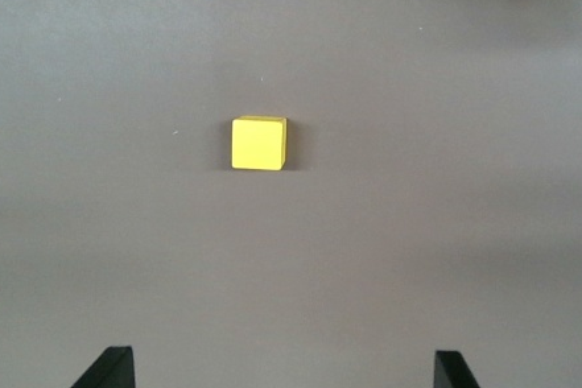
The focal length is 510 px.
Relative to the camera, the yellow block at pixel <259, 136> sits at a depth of 51.2 centimetres.
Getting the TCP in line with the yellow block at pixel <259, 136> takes 4.9 centimetres to the left and 6.0 centimetres up.
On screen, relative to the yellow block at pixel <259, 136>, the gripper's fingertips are lower.
